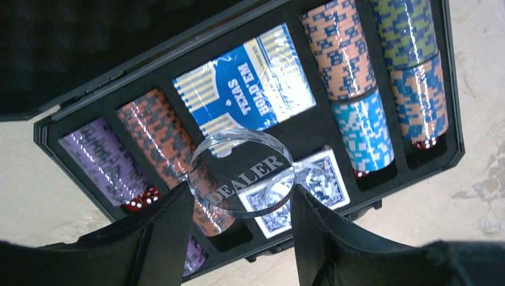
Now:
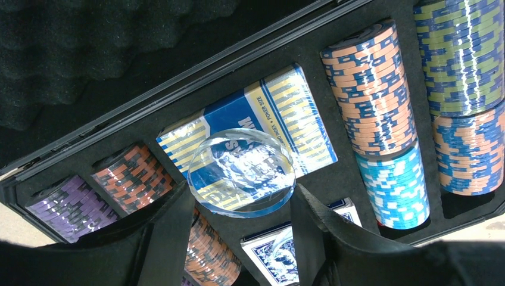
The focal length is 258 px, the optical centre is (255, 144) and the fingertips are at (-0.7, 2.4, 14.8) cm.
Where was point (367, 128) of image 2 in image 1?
[337, 74]
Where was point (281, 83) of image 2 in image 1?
[271, 35]
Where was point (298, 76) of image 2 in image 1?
[284, 32]
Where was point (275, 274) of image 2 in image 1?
[267, 221]
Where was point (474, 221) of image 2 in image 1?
[433, 172]
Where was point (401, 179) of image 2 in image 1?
[367, 119]
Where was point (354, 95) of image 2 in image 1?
[325, 46]
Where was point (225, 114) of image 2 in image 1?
[228, 60]
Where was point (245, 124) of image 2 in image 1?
[243, 69]
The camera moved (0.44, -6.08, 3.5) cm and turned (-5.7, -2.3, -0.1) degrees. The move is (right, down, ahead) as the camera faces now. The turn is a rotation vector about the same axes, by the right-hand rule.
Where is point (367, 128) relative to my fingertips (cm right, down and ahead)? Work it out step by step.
Same point in image 1: (337, 74)
Lens distortion: small
Corrected for the turn = (337, 74) rotated by (5.7, 2.3, 0.1) degrees = (352, 45)
Shift in y = 45 - 128 = -83 px
Pixels from centre = 45 - 144 = -99 px
Depth = (focal length × move down - pixels from centre × move ahead) / shift = (258 × (-6.08) - (-99) × 3.5) / (-83) = (-1568.64 - (-346.5)) / (-83) = -1222.14 / (-83) = 14.7 cm
Right of the camera = (x - centre x) × depth / focal length = (367 - 255) × 14.7 / 258 = 6.4 cm
Down from the camera = (y - centre y) × depth / focal length = (128 - 144) × 14.7 / 258 = -0.9 cm
From the fingertips = (right, down, depth) - fingertips = (6.4, -0.9, 14.7) - (-0.7, 2.4, 14.8) = (7.1, -3.3, -0.1) cm
Between the fingers? no
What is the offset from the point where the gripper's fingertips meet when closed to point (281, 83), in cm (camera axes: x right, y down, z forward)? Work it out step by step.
Same point in image 1: (271, 35)
Lens distortion: small
Corrected for the turn = (271, 35) rotated by (5.7, 2.3, 0.1) degrees = (283, 3)
Shift in y = 3 - 83 = -80 px
Pixels from centre = 3 - 144 = -141 px
Depth = (focal length × move down - pixels from centre × move ahead) / shift = (258 × (-6.08) - (-141) × 3.5) / (-80) = (-1568.64 - (-493.5)) / (-80) = -1075.14 / (-80) = 13.4 cm
Right of the camera = (x - centre x) × depth / focal length = (281 - 255) × 13.4 / 258 = 1.4 cm
Down from the camera = (y - centre y) × depth / focal length = (83 - 144) × 13.4 / 258 = -3.2 cm
From the fingertips = (right, down, depth) - fingertips = (1.4, -3.2, 13.4) - (-0.7, 2.4, 14.8) = (2.1, -5.6, -1.4) cm
Between the fingers? no
